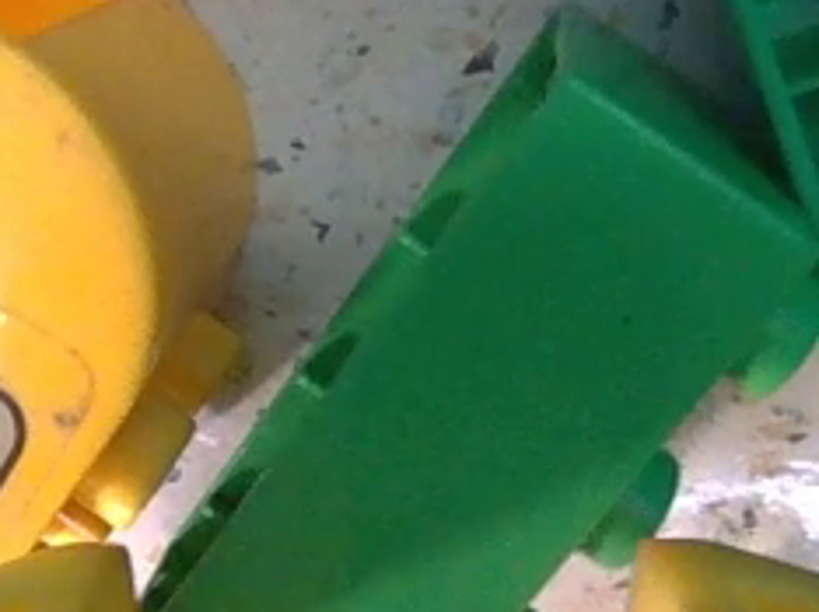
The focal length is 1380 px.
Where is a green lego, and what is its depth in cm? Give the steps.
Location: (446, 550)
Opposite edges: (294, 371), (561, 564)
Apparent size = √((561 - 294)² + (564 - 371)²) = 329 px
Actual size ≈ 2.1 cm
Distance = focal length × actual size / apparent size = 1380 × 2.1 / 329 = 8.8 cm
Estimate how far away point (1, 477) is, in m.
0.092
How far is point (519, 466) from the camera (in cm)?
8.7
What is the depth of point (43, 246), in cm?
8.8
